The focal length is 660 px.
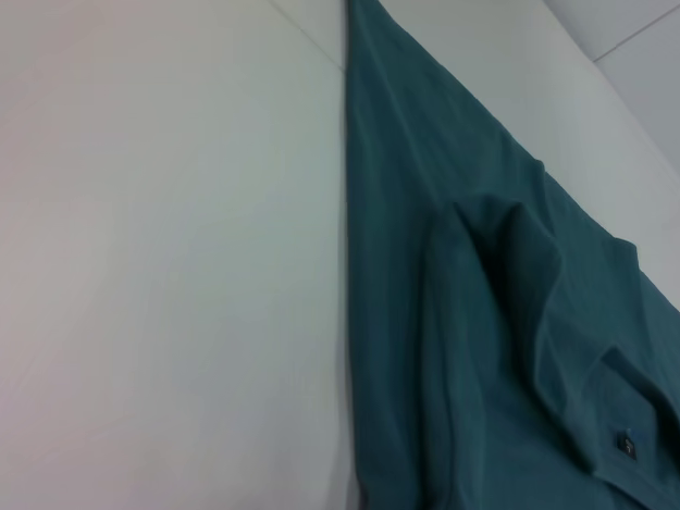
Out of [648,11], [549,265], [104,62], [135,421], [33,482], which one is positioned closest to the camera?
[33,482]

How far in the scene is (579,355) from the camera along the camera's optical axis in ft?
1.26

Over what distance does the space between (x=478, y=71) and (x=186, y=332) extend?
1.384ft

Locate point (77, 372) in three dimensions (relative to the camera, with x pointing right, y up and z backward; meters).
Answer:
(-0.067, -0.030, -0.169)

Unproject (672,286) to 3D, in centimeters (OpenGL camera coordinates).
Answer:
(35.5, -3.4, -72.1)

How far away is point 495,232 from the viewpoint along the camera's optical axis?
336 millimetres

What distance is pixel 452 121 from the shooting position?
446mm

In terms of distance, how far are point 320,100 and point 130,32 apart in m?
0.11

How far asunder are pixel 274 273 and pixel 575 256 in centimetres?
34.0

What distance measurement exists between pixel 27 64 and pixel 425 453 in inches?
7.56

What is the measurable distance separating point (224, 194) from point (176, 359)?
0.07 m

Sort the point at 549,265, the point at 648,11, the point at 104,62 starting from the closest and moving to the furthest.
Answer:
the point at 104,62 → the point at 549,265 → the point at 648,11

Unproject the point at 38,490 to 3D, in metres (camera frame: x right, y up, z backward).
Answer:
(-0.068, -0.053, -0.149)

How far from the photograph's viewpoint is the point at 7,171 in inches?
7.10

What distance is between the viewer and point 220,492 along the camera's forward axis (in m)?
0.18

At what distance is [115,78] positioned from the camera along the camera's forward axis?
228 millimetres

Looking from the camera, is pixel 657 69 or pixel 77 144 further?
pixel 657 69

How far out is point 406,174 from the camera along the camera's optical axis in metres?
0.35

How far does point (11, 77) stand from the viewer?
0.641 feet

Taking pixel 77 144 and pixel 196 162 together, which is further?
pixel 196 162

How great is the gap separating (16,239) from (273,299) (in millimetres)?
90

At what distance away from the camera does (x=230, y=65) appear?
283 millimetres

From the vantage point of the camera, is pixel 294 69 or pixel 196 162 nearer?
pixel 196 162
